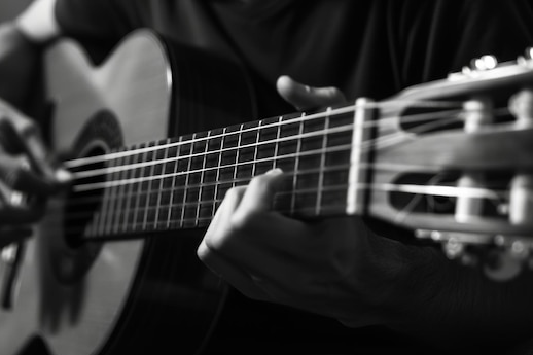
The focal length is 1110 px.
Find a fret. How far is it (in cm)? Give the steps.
Location: (309, 166)
Edge pixels: (303, 217), (312, 114)
Size in the image = sqrt((312 - 303)^2 + (217 - 114)^2) = 103 px
Actual size: about 5.3 cm
Distance from the camera = focal length * actual size / size in the image = 1110 * 5.3 / 103 = 57.1 cm
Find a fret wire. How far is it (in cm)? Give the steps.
Location: (322, 165)
Edge pixels: (318, 213), (328, 107)
Size in the image = sqrt((328 - 318)^2 + (213 - 107)^2) = 106 px
Actual size: about 5.3 cm
Distance from the camera = focal length * actual size / size in the image = 1110 * 5.3 / 106 = 55.5 cm
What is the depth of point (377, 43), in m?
0.76
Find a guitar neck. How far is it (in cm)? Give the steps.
Location: (221, 168)
Edge pixels: (75, 199), (359, 149)
Size in the image = sqrt((359 - 75)^2 + (199 - 149)^2) = 288 px
Actual size: about 16.5 cm
Distance from the camera = focal length * actual size / size in the image = 1110 * 16.5 / 288 = 63.6 cm
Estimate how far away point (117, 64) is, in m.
0.85
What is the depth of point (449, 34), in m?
0.70
